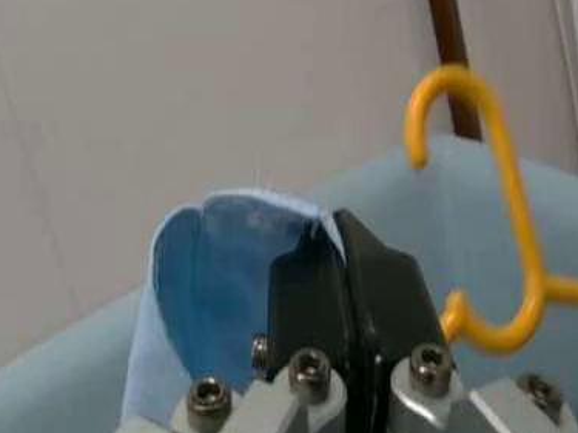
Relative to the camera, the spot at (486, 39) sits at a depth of 100.6 cm.
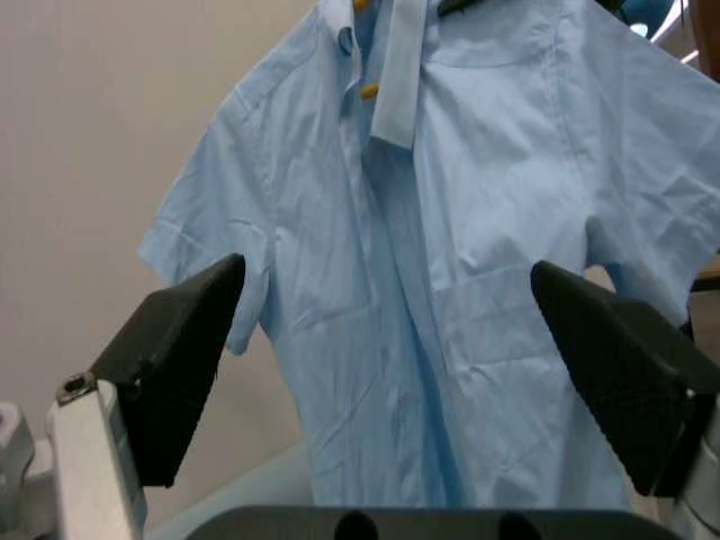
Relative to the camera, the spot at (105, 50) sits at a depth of 60.3 cm.
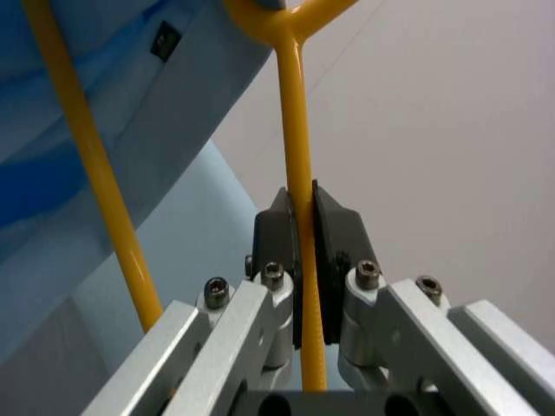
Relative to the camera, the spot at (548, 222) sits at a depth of 56.3 cm.
